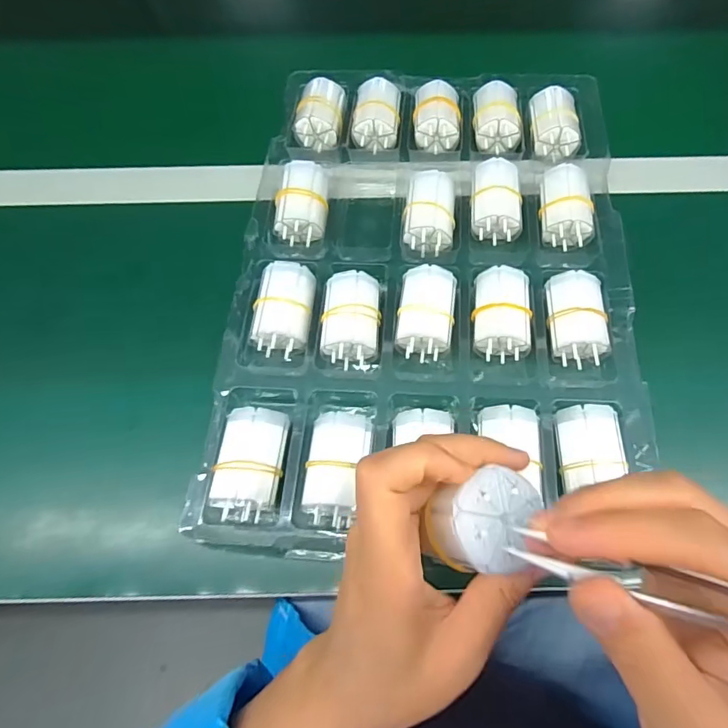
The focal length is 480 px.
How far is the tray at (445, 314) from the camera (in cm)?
36.1
